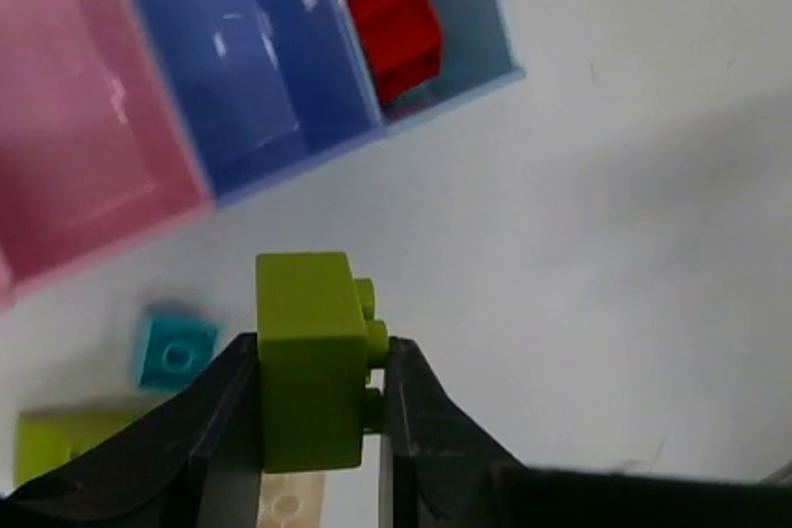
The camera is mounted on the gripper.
Question: If the yellow-green lego at (x=310, y=359) had been mistakenly moved to exactly where the cyan is, which way would it need to go back in the image, right or left?
Answer: Right.

Question: Which direction, right or left in the image, do you nudge the cyan to move it nearer the yellow-green lego at (x=310, y=359)?
Answer: Right.

Question: If the yellow-green lego at (x=310, y=359) were perfectly sharp in this shot, would any blur on the beige lego at (x=289, y=508) come from it being behind the focus or in front of the focus?
Answer: Behind the focus.

